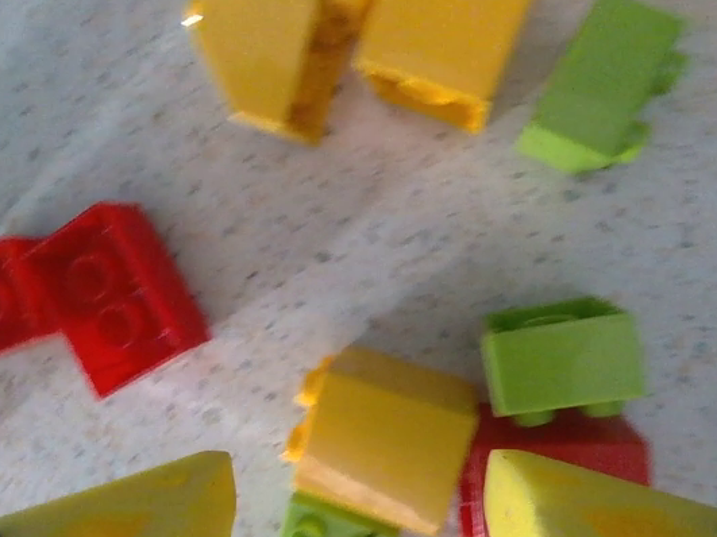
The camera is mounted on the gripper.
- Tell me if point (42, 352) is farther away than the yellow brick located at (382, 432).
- Yep
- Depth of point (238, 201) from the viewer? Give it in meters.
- 0.161 m
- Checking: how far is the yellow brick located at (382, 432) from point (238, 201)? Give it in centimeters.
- 8.1 cm
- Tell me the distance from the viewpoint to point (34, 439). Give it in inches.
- 7.1 in
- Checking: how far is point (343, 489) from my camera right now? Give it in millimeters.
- 127 mm
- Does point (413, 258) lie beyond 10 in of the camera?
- Nope
